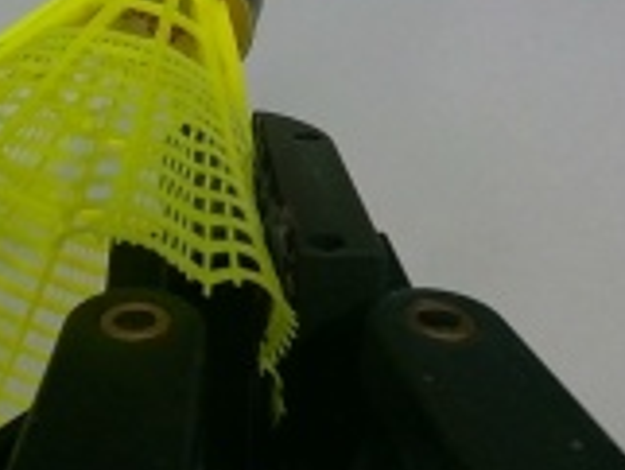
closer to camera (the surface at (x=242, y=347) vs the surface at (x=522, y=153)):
surface at (x=242, y=347)
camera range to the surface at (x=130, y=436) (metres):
0.06
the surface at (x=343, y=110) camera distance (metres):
0.27
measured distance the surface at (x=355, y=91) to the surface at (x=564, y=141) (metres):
0.06
